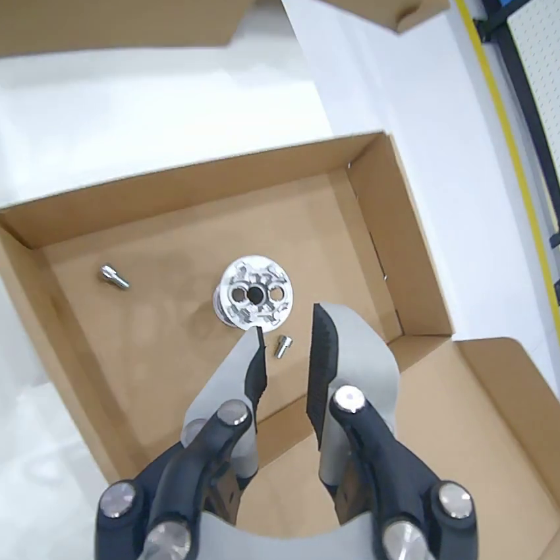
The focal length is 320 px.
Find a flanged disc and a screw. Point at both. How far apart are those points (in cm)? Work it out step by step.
Flanged disc: pixel (251, 294), depth ≈ 23.9 cm
Screw: pixel (113, 278), depth ≈ 23.4 cm
Offset in the image plane ≈ 10.4 cm
Depth offset = 23.9 − 23.4 = 0.5 cm
Distance = √(offset in the image plane² + depth offset²) = √(10.4² + 0.5²) = 10.4 cm
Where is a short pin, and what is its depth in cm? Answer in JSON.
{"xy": [282, 346], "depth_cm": 30.0}
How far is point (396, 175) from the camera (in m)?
0.300
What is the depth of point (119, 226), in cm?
24.1
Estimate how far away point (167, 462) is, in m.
0.079
